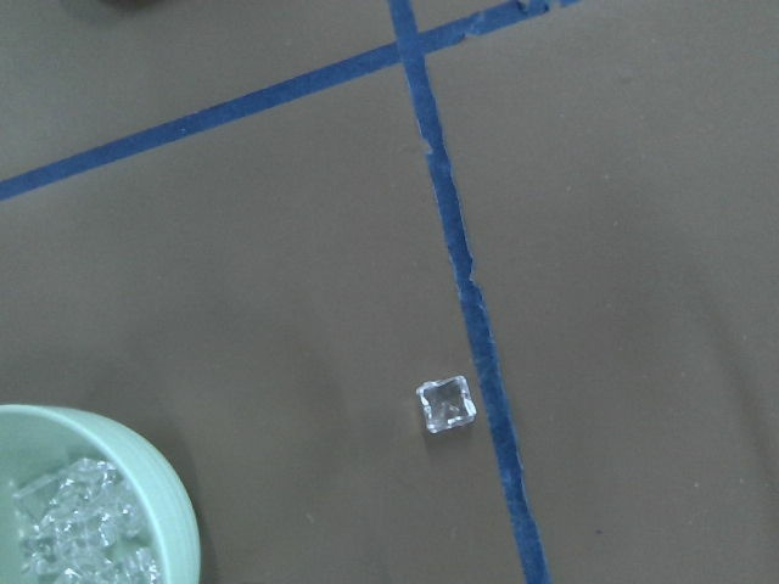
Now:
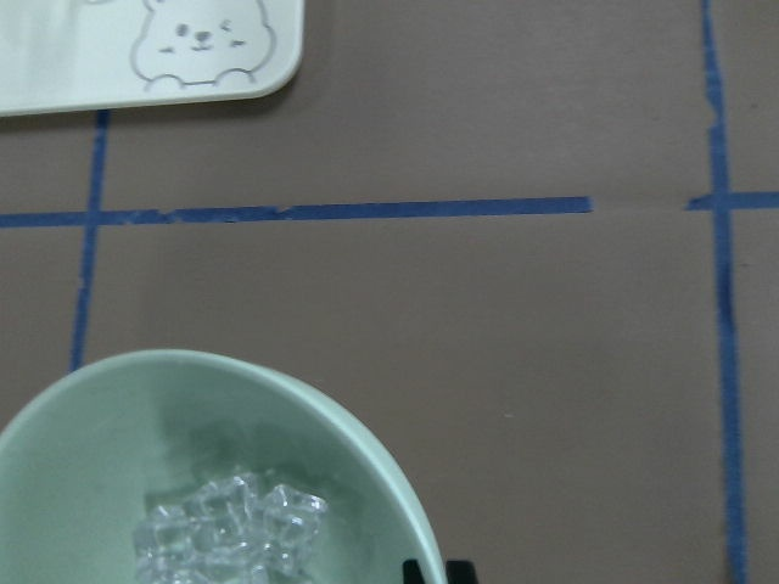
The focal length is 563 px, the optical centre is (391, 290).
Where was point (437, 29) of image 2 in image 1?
out of view
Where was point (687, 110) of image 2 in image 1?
out of view
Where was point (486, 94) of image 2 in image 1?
out of view
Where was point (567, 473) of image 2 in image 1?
out of view
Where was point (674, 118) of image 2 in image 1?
out of view
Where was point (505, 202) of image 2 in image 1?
out of view
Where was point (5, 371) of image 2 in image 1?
[351, 306]
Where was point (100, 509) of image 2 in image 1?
out of view
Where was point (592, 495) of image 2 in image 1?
out of view
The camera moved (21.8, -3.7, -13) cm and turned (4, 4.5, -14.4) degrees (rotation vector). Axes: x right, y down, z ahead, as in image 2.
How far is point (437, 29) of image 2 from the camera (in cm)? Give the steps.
Match in image 1: out of view, so can't triangulate
Estimated depth ≈ 36.9 cm
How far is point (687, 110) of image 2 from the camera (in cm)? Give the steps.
Match in image 1: out of view, so can't triangulate
Estimated depth ≈ 33.8 cm
